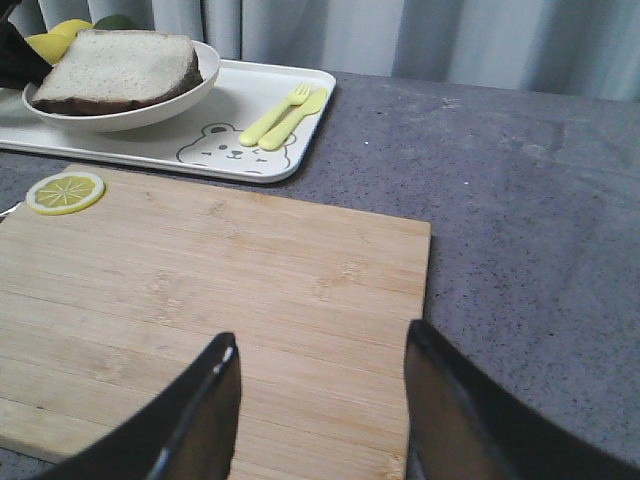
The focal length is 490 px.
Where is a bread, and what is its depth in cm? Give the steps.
Pixel: (112, 70)
Opposite edges: (51, 72), (199, 72)
Size in pixels = 199 - 51 = 148 px
Actual size ≈ 14.8 cm
Distance from the camera = focal length * actual size / size in pixels = 490 * 14.8 / 148 = 49.0 cm
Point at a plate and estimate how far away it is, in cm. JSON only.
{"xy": [147, 115], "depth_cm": 47.2}
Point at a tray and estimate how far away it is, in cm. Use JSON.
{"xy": [194, 142], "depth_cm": 51.2}
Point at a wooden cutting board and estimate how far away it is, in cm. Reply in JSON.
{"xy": [118, 287], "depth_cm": 33.3}
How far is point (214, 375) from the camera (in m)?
0.090
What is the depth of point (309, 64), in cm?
74.7
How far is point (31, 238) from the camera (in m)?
0.370
